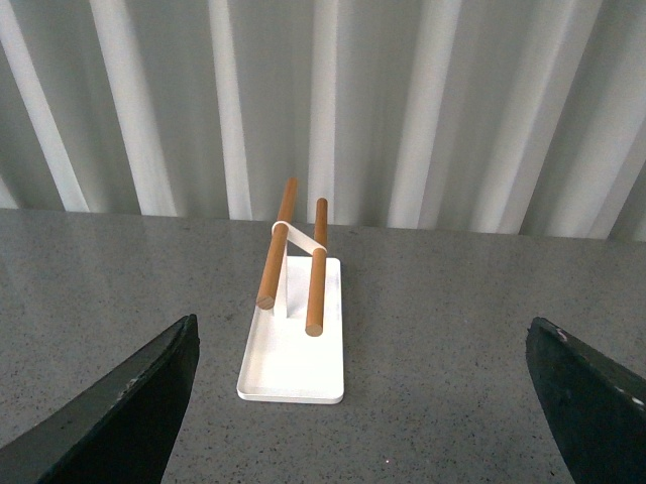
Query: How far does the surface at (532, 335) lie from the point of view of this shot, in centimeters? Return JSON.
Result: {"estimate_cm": 9.8}
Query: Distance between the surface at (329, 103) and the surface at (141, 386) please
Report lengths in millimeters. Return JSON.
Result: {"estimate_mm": 585}
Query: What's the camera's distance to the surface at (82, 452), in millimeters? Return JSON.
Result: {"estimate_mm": 59}
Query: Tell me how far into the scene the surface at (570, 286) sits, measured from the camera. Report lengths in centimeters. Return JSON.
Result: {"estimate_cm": 59.4}
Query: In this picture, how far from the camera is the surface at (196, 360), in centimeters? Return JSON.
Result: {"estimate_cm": 10.2}
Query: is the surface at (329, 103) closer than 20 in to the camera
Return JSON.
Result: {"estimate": false}
